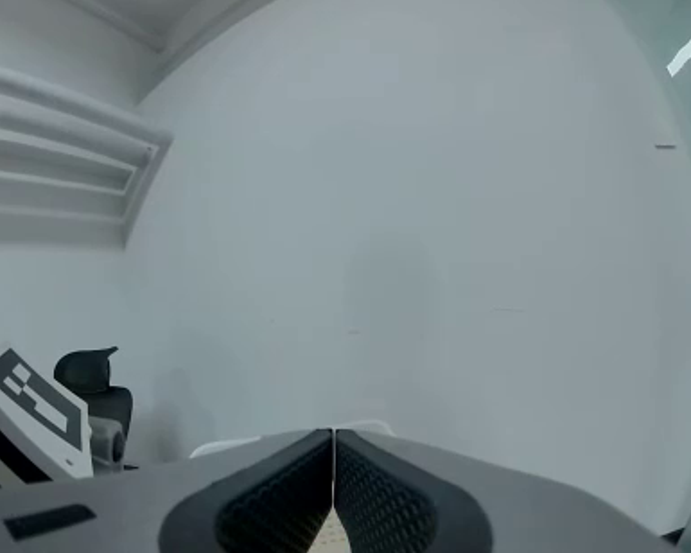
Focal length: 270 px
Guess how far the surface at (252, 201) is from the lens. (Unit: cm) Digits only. 92.5
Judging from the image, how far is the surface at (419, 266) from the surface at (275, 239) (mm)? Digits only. 473
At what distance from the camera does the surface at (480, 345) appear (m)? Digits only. 0.668
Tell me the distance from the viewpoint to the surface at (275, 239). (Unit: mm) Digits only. 889
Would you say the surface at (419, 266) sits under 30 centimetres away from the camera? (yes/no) no
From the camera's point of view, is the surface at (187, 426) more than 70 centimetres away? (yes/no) yes
